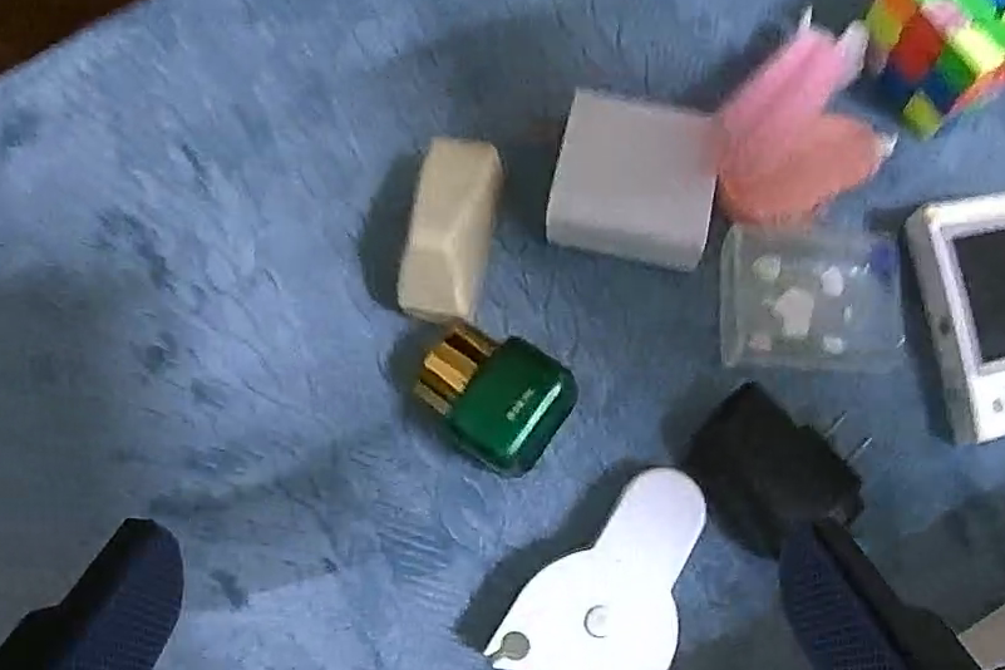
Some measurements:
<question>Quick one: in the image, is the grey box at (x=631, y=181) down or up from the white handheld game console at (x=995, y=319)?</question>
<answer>Up</answer>
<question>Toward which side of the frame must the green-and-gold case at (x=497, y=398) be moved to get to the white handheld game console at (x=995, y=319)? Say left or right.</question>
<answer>Right</answer>
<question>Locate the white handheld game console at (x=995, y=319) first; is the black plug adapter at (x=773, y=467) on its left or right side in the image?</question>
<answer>Left</answer>
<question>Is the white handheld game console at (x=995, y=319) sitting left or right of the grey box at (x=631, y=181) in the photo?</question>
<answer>Right</answer>
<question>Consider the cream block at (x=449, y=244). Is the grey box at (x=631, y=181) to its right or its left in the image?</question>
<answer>Right</answer>
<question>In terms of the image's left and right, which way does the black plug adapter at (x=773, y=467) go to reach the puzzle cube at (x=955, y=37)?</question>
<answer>Right</answer>
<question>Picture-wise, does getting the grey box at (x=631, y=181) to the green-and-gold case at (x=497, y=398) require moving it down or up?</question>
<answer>Down</answer>
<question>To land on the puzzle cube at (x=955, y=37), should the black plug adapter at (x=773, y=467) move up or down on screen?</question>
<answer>Up</answer>
